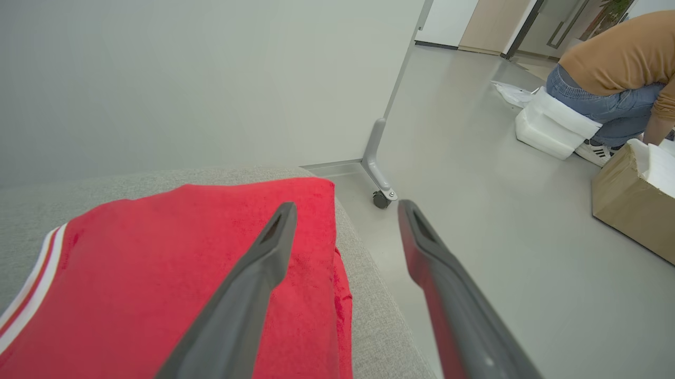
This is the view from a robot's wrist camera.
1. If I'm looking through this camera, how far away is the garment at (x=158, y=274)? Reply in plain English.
Its depth is about 0.18 m.
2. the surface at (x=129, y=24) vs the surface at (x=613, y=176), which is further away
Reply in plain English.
Looks like the surface at (x=613, y=176).
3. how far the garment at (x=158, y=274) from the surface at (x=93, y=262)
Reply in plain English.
0.05 m or so.
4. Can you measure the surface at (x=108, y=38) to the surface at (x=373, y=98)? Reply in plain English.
The distance is about 0.63 m.
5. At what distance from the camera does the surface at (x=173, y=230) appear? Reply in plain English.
The depth is 0.21 m.
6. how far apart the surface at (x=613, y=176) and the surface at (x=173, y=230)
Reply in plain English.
The distance is about 1.55 m.
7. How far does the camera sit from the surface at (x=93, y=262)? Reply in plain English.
About 0.17 m from the camera.
